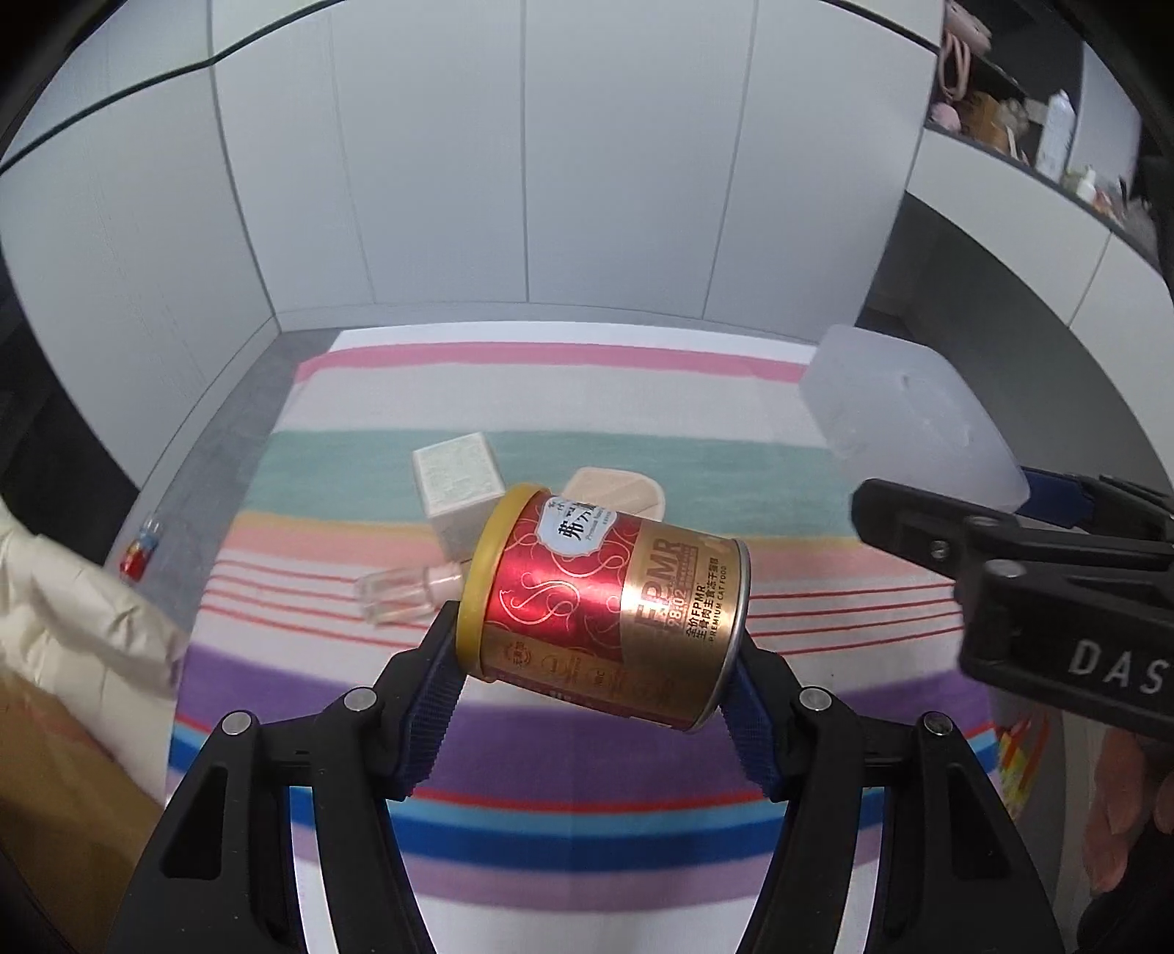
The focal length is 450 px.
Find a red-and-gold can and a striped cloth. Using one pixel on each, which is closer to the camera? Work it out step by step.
Red-and-gold can: at (596, 607), depth ≈ 9.4 cm
Striped cloth: at (560, 826), depth ≈ 17.6 cm
Comparison: 9.4 < 17.6
Answer: red-and-gold can
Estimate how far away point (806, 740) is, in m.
0.066
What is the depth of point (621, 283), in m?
1.065
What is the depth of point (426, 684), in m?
0.080
